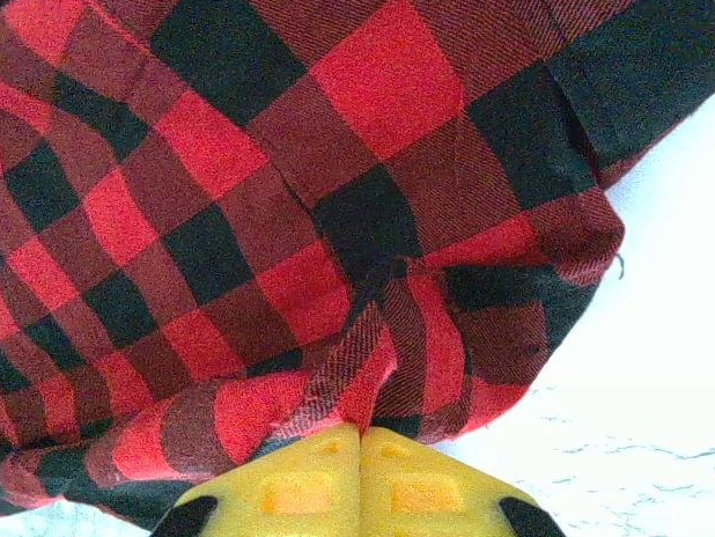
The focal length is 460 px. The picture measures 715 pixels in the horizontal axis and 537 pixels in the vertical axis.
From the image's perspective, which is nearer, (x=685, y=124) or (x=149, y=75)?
(x=685, y=124)

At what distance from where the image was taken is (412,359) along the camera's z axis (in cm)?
12.4

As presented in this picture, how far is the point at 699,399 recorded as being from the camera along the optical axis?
159 millimetres

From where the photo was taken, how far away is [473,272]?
5.98 inches

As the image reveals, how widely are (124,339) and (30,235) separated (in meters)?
0.080

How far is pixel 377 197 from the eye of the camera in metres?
0.167

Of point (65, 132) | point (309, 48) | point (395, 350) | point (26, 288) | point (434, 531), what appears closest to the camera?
point (434, 531)

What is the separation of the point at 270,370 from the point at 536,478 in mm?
129

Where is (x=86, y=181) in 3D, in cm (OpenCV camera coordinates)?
(-13.7, -4.4, 22.9)

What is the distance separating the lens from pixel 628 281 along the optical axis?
15.5cm

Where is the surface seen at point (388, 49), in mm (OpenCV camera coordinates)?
(10, -69, 143)

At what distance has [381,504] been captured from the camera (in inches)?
2.40

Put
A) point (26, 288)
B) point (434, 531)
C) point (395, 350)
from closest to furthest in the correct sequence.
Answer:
point (434, 531)
point (395, 350)
point (26, 288)

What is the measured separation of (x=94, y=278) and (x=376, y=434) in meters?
0.227

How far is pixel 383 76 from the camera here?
0.147 meters

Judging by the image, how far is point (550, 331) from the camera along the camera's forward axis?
0.483 ft

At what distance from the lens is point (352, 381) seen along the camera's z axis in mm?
106

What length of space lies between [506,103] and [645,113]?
3.6 centimetres

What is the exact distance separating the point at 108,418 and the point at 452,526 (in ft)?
0.945

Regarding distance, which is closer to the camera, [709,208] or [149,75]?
[709,208]

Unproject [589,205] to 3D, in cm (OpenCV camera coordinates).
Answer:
(6.8, -1.8, 13.2)

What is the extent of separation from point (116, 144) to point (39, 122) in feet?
0.152

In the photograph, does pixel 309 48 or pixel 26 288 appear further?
pixel 26 288
